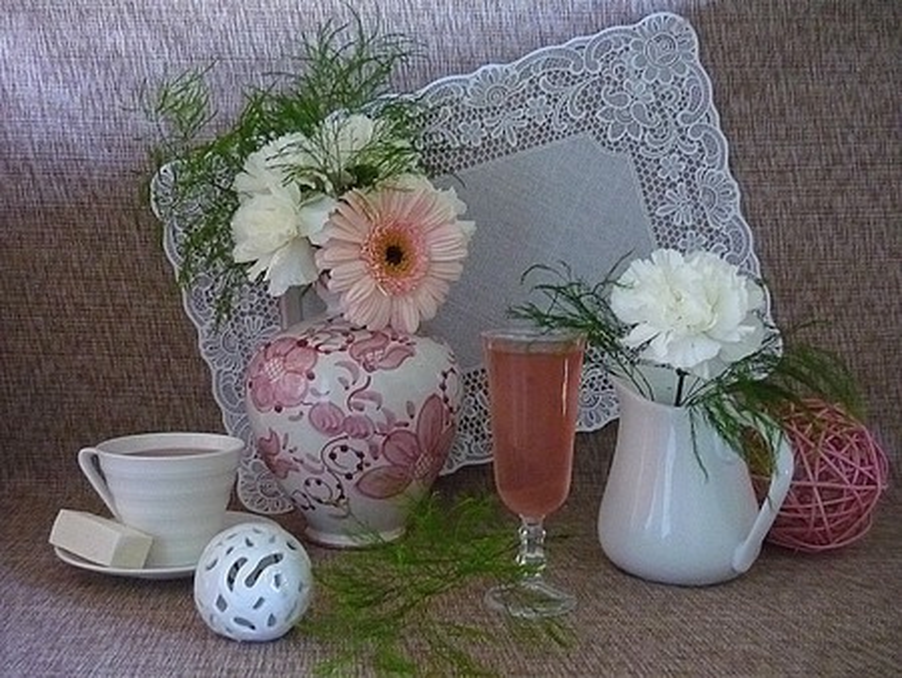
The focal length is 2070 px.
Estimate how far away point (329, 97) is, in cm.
139.3
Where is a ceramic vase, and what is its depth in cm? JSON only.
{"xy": [353, 424], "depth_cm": 130.2}
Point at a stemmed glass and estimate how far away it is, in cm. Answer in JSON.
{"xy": [532, 450], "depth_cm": 124.4}
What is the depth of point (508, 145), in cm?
149.0
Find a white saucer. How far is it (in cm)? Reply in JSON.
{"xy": [155, 570], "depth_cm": 124.3}
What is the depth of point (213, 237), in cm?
141.0
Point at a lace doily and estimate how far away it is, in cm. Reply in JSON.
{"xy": [534, 201], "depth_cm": 149.0}
